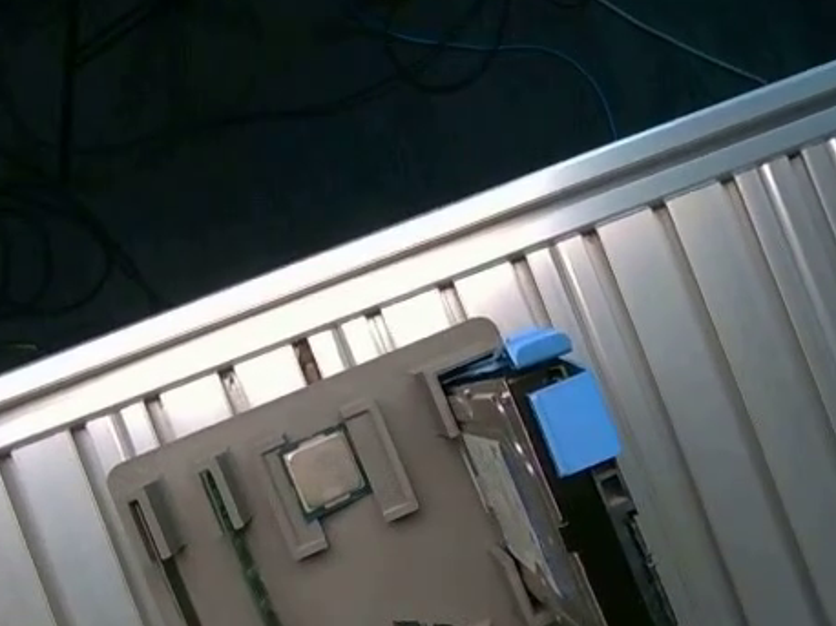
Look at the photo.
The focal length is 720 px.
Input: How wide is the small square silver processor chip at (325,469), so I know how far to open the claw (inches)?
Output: Around 1.3 inches, I'd say.
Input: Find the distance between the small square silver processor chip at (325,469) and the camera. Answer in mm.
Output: It's roughly 348 millimetres from the lens.
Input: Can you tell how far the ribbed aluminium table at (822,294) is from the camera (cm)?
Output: Approximately 37.6 centimetres.
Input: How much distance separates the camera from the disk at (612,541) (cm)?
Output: Estimated at 21.2 centimetres.
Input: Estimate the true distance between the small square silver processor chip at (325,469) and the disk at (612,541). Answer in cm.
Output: My estimate is 16.6 centimetres.
